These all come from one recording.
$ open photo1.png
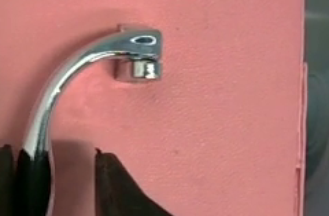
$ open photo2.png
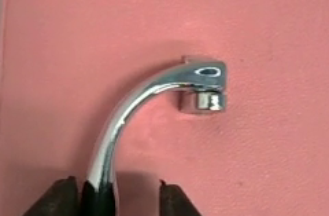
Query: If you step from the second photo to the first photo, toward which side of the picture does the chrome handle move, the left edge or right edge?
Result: Left edge.
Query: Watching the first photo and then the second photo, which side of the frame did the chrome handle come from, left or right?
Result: Left.
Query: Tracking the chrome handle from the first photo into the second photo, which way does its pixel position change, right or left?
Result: Right.
